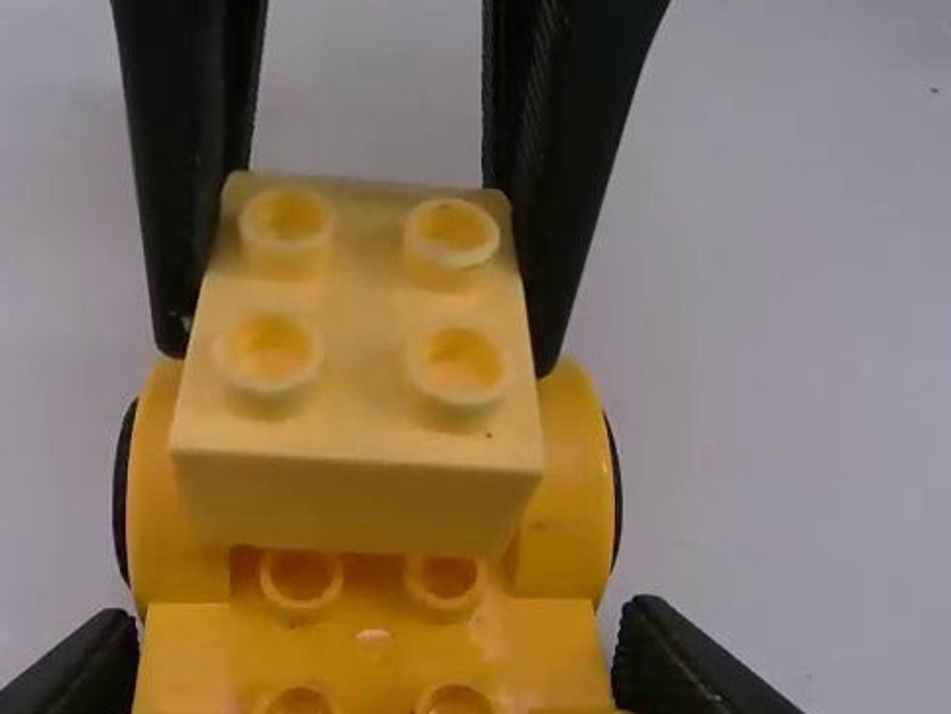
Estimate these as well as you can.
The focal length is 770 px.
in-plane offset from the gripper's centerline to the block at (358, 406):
0.002 metres left and 0.039 metres up
